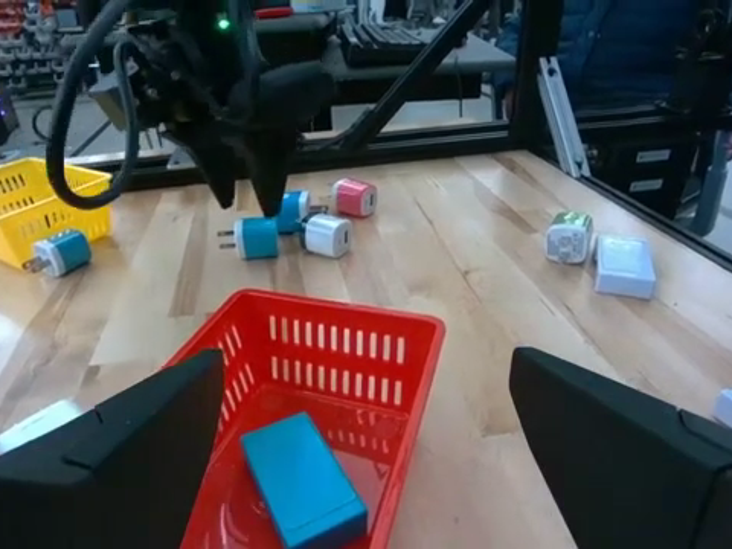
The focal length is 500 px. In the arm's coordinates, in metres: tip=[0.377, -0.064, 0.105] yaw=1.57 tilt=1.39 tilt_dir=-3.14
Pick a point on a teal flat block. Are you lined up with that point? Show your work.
Teal flat block: pixel (296, 481)
Where the gripper would land if it went straight down: below the image
Gap right in the image ≈ -0.028 m
Gap up in the image ≈ 0.051 m
Image right, in the arm's axes = (cos(yaw), sin(yaw)) = (cos(1.57), sin(1.57)) = (0.001, 1.000)
Image up, in the arm's axes = (-sin(yaw), cos(yaw)) = (-1.000, 0.001)
Move = gap right * image right + gap up * image up = -0.028 * (0.001, 1.000) + 0.051 * (-1.000, 0.001) = (-0.051, -0.028) m
New position = tip + move = (0.377, -0.064) + (-0.051, -0.028) = (0.326, -0.092) m
Length of the move = sqrt((-0.051)^2 + (-0.028)^2) = 0.058 m
Lined up (within 0.02 m)? 0.058 >= 0.02, so no
